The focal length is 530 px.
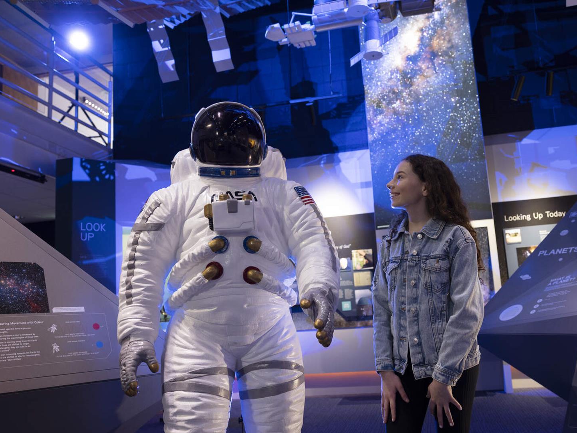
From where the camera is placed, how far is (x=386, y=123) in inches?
209

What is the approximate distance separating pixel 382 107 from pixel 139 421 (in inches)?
159

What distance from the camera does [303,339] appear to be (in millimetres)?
5540

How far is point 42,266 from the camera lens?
1972mm

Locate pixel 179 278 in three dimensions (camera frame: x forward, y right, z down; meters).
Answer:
(1.91, -0.39, 0.22)

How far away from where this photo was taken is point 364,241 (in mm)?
6037

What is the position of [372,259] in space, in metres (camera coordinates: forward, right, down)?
(5.93, 0.96, 0.49)

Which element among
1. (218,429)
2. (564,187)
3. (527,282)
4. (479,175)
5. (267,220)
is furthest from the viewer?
(564,187)

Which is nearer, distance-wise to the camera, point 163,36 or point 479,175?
point 479,175

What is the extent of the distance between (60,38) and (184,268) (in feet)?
21.3

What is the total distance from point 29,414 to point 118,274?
4223 mm

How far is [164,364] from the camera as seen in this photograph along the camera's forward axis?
1.74 metres

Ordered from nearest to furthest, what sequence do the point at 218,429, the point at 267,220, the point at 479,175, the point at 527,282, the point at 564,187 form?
1. the point at 218,429
2. the point at 267,220
3. the point at 527,282
4. the point at 479,175
5. the point at 564,187

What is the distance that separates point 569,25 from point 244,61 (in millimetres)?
4063

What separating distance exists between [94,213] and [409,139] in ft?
11.2

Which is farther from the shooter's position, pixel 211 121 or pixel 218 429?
pixel 211 121

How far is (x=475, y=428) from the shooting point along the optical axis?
339 centimetres

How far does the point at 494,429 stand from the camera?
332 centimetres

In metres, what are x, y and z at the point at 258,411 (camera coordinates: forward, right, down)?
(1.72, -0.10, 0.63)

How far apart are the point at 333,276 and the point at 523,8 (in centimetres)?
596

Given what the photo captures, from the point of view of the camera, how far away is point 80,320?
201cm

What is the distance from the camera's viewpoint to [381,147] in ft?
17.3
